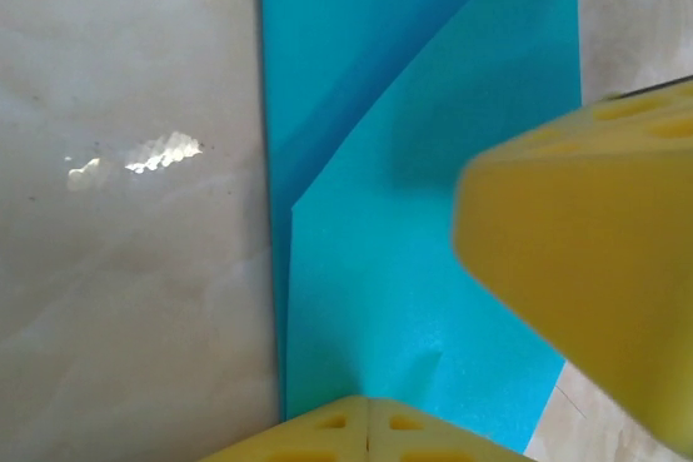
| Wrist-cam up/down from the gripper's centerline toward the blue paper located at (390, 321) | up |
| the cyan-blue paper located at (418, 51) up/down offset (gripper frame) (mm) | up 64 |
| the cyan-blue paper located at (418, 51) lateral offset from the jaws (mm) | right 9 |
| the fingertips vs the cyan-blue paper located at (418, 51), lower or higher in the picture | lower |
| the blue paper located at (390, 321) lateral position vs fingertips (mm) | right 4 |
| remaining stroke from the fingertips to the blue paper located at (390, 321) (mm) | 9 |
